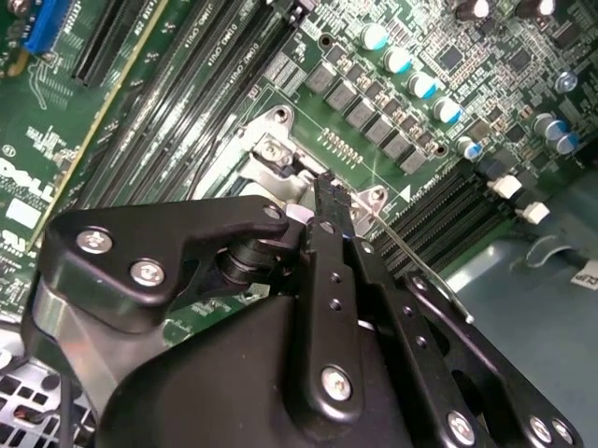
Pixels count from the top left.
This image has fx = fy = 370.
What's the camera's distance to pixel x=431, y=311 (millimeters)?
=> 110
Find the distance between pixel x=532, y=274 and the camera. [millimeters]
=> 161
How far is pixel x=311, y=312 from me, looking through this camera (millimeters)?
=> 77
I need the actual distance from pixel x=431, y=311 to pixel x=393, y=385, not the on-screen one. [millimeters]
=> 38
